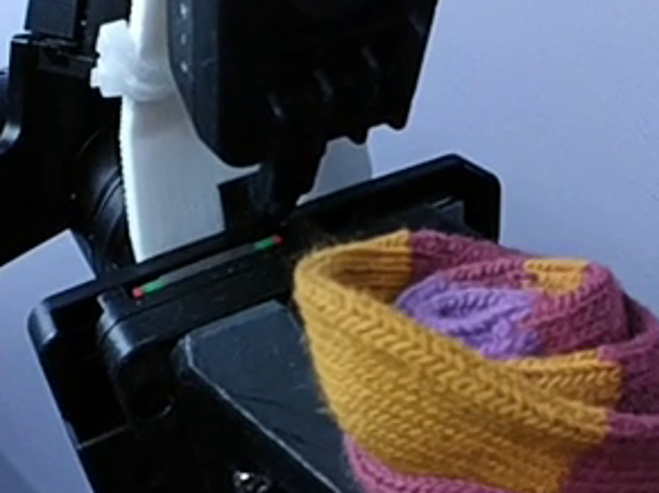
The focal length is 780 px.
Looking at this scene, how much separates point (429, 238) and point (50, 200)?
0.16 m

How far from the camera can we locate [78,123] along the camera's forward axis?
0.22 meters

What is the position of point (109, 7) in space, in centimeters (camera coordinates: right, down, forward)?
(-5.9, -6.4, 19.6)

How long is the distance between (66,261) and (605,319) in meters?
0.51

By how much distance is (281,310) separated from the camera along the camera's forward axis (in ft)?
0.41

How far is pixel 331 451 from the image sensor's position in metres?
0.11

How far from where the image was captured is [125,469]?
5.49 inches

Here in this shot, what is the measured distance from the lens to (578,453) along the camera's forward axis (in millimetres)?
78

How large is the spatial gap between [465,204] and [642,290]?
0.60m

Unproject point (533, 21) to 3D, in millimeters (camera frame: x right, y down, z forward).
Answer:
(170, -192, 624)

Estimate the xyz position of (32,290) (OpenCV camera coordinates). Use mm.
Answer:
(-215, 30, 536)

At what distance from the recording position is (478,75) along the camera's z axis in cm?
61.6

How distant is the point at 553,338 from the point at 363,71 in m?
0.05

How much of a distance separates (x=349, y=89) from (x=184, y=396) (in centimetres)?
5.6

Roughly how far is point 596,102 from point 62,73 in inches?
21.71

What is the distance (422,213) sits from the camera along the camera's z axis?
0.15 meters

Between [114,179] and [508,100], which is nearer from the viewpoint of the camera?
[114,179]

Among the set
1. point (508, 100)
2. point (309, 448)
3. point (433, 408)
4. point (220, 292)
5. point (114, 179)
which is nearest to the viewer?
point (433, 408)

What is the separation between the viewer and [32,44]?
0.660 feet

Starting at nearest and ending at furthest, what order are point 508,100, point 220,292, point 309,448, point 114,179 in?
point 309,448
point 220,292
point 114,179
point 508,100

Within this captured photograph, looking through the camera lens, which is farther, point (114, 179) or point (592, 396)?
point (114, 179)

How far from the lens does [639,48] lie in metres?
0.66
